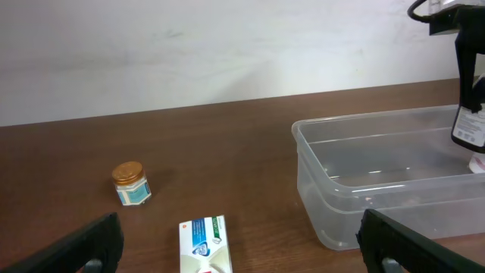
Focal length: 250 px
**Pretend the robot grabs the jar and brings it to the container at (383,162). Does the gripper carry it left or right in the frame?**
right

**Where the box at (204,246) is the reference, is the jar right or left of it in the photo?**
left

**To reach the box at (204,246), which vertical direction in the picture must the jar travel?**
down

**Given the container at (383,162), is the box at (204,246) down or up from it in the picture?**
down

